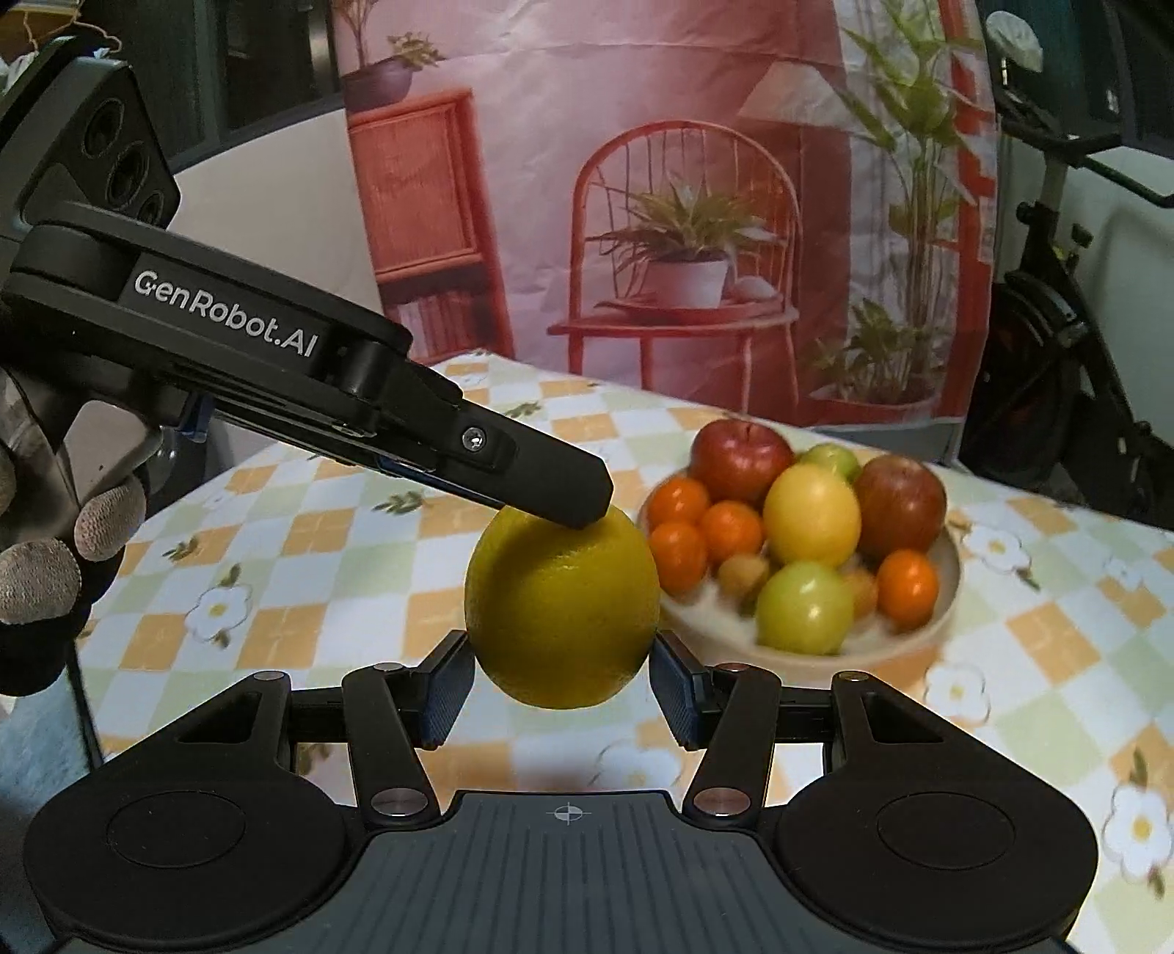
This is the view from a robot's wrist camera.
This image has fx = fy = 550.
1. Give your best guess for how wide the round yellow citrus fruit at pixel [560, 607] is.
0.047 m
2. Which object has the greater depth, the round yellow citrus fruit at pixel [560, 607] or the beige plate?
the beige plate
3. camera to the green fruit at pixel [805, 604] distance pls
0.221 m
